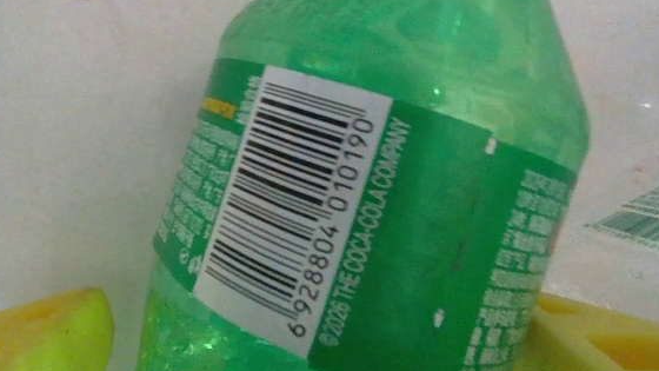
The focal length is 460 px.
To bring the fingertips to the green bottle located at [353, 242], the gripper must move 0.7 centimeters right, 3.6 centimeters up and 2.4 centimeters back.
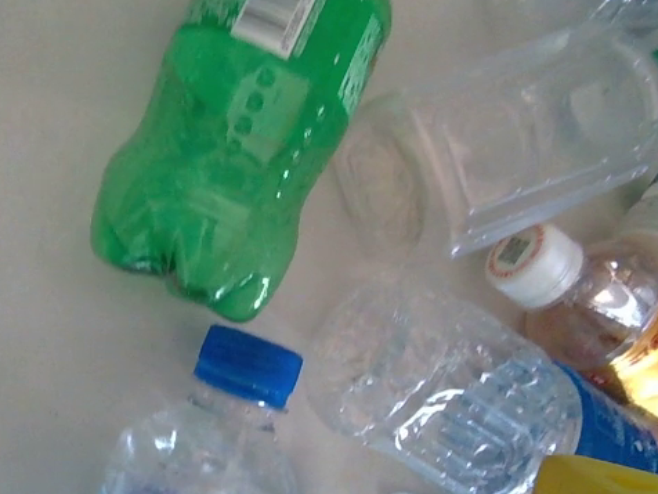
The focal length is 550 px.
To bring the fingertips to the green bottle located at [270, 56], the gripper must move 0.3 centimeters right, 6.4 centimeters up and 8.4 centimeters forward.
